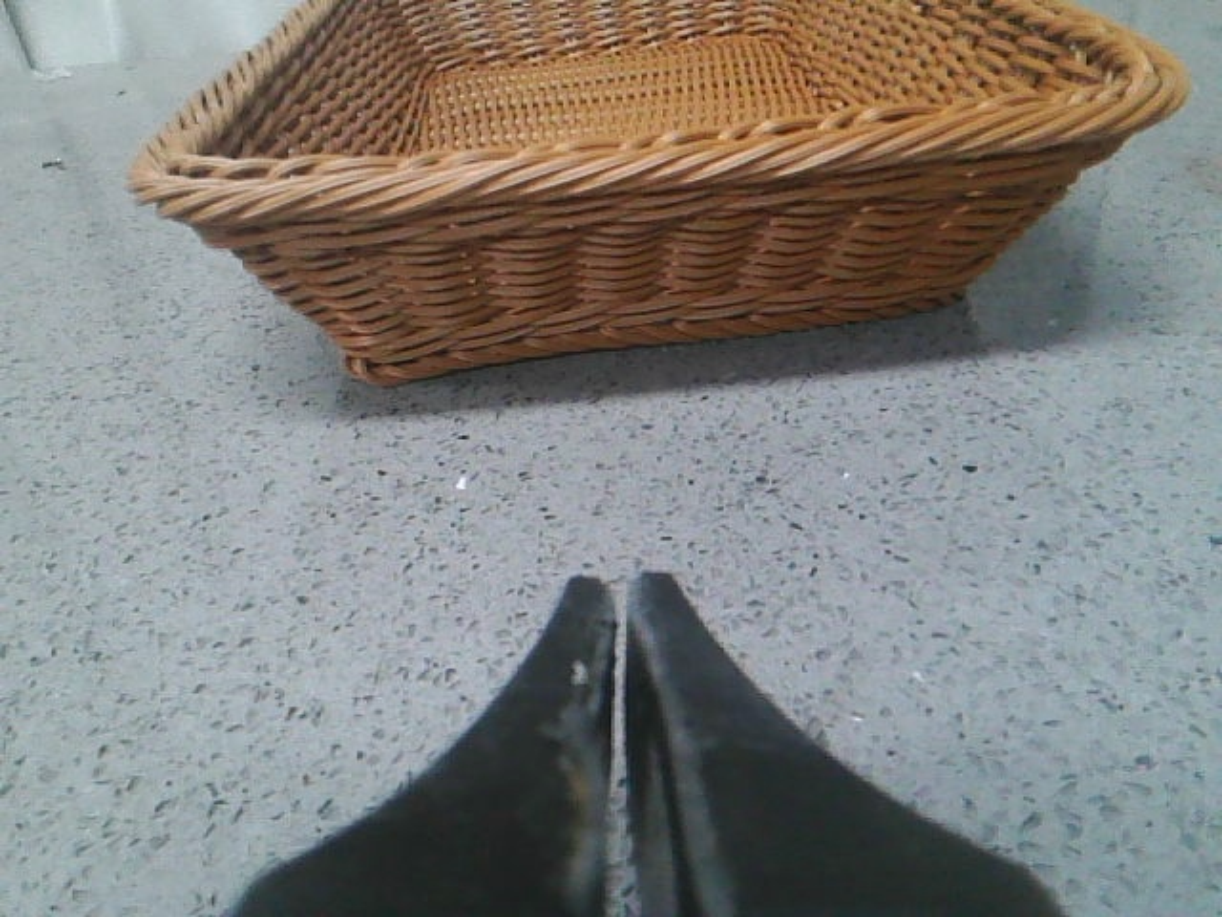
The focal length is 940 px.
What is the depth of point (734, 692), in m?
0.08
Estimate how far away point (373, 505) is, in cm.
21.4
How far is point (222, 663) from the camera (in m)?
0.18
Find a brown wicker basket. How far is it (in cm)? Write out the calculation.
Location: (650, 209)
Edges: (130, 192), (1066, 192)
Size in the image = 1066 − 130 = 936 px
Physical size ≈ 21.2 cm
Depth = focal length × physical size ÷ size in the image = 940 × 21.2 ÷ 936 = 21.3 cm
